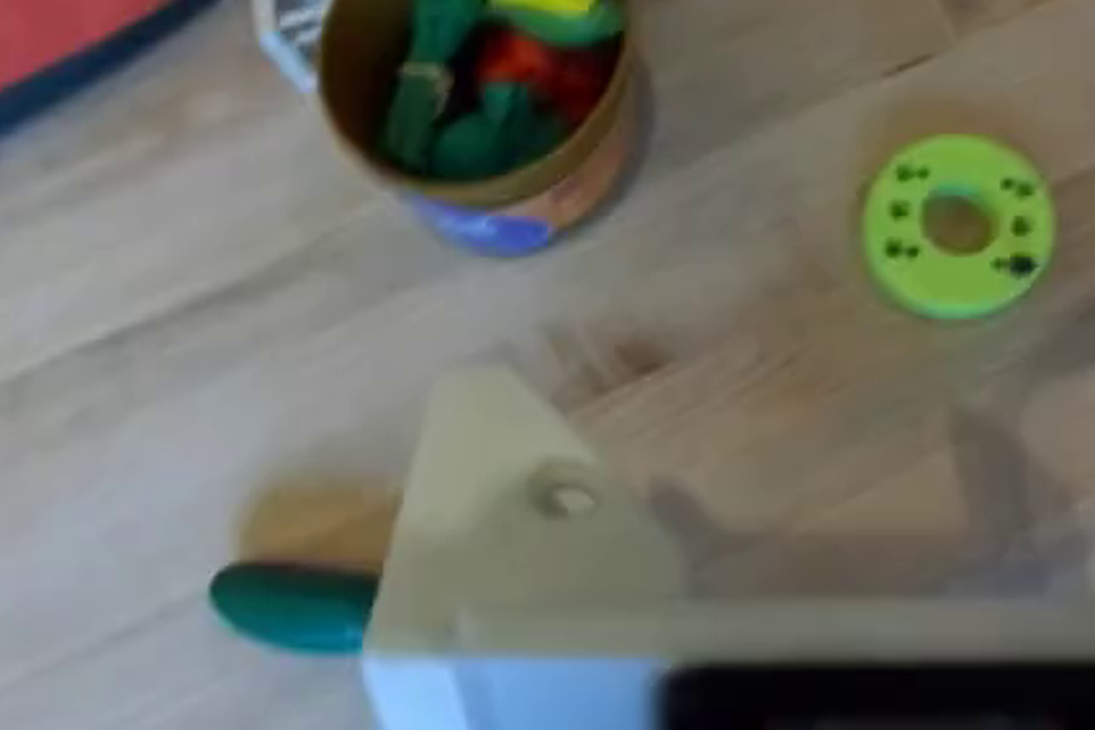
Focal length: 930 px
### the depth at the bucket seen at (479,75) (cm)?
I'd estimate 45.6 cm.

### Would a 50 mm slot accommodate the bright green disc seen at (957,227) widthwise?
nope

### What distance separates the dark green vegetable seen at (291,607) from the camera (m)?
0.411 m, roughly.

